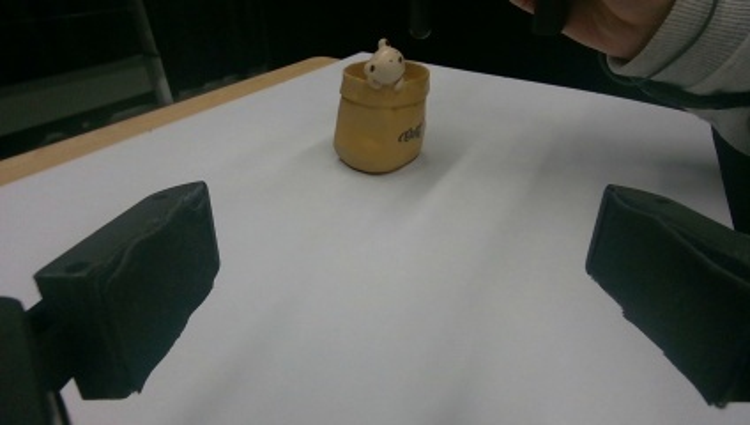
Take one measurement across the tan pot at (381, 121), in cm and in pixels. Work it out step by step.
Actual size ≈ 7.2 cm
Opposite edges: (338, 112), (423, 121)
Size in the image = √((423 - 338)² + (121 - 112)²) = 85 px
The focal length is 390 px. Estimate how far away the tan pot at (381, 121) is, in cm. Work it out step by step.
Depth = focal length × actual size / size in the image = 390 × 7.2 / 85 = 33.0 cm
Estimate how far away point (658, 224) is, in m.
0.065
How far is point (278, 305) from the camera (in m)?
0.217
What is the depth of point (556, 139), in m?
0.412
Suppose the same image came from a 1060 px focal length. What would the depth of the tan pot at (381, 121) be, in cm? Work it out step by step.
Depth = focal length × actual size / size in the image = 1060 × 7.2 / 85 = 89.8 cm
